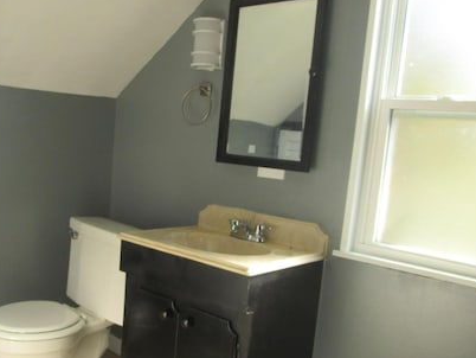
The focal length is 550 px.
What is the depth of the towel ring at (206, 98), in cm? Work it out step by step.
Edge pixels: (199, 82), (198, 125)
Real span: about 21.1 cm
Span in the image = sqrt((199 - 198)^2 + (125 - 82)^2) = 43 px
Distance from the camera = focal length * real span / span in the image = 550 * 21.1 / 43 = 269.9 cm
